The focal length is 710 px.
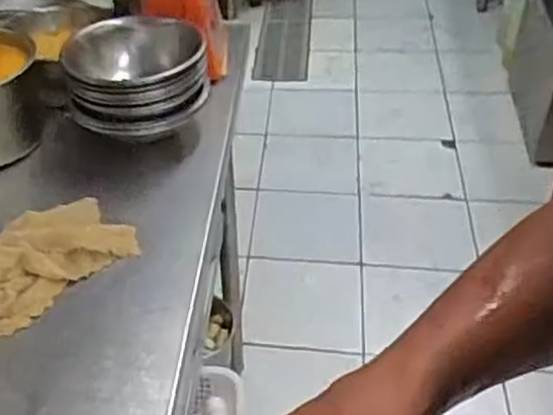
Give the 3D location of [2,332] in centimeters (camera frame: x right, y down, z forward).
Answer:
(-26.0, 11.9, 64.3)

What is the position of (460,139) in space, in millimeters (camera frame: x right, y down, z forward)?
(569, -213, 2358)

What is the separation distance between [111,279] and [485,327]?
418 mm

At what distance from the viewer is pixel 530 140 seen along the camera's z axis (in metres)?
2.302

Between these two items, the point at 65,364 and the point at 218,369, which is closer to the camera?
the point at 65,364

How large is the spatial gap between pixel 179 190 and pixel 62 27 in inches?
13.71

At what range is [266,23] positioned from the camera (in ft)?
9.452

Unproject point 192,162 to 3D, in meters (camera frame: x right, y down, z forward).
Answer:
(-0.105, -0.057, 0.876)

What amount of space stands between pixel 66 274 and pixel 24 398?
0.147 m

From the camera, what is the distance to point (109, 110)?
80.3cm

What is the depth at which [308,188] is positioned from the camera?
219.7cm

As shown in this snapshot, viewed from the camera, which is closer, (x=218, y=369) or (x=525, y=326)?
(x=525, y=326)

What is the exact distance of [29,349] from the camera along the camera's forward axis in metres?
0.632

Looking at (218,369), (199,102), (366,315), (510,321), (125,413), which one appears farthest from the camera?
(366,315)

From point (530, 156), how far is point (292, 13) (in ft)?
3.608

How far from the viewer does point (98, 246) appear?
28.32 inches

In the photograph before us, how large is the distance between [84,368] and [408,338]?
0.334 meters

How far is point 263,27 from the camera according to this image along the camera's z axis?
2851 millimetres

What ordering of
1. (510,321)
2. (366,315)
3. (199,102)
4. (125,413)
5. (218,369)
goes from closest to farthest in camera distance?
(510,321), (125,413), (199,102), (218,369), (366,315)

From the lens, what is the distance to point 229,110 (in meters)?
0.910

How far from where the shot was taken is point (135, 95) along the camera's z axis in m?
0.796

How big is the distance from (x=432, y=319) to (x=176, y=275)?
1.272ft

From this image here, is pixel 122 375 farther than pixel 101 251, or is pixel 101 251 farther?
pixel 101 251
